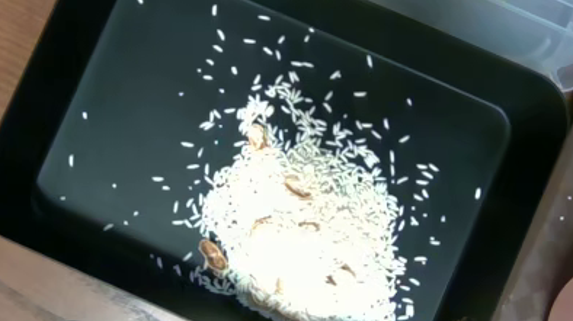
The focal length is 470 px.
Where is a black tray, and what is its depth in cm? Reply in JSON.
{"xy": [487, 127], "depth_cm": 28.0}
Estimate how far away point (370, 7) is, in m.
0.250
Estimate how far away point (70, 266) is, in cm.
24.2
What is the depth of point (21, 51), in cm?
28.8
